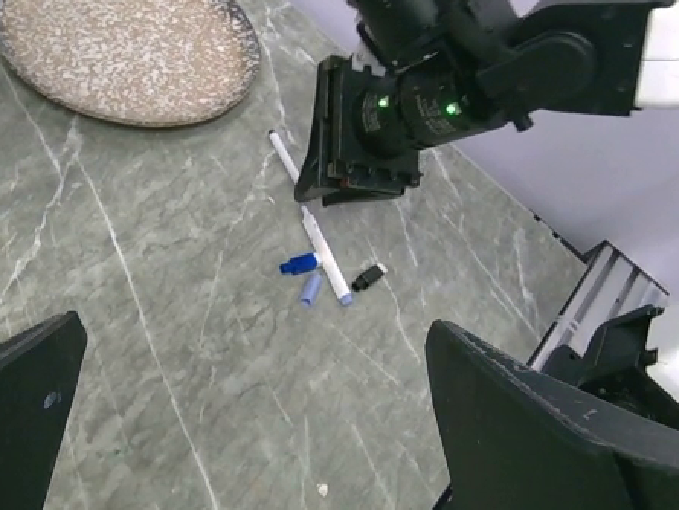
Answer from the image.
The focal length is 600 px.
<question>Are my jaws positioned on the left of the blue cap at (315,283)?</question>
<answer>Yes</answer>
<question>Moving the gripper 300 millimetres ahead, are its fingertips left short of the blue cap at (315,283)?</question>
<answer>No</answer>
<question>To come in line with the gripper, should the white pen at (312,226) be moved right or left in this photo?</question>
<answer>Left</answer>
